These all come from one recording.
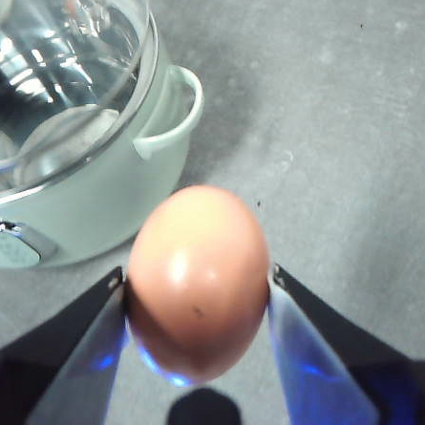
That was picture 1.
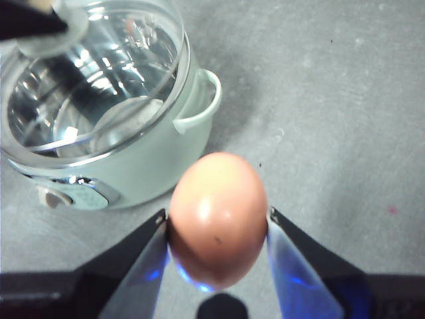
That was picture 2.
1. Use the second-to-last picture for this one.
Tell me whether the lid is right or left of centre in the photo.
left
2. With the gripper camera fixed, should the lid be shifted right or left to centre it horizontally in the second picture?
right
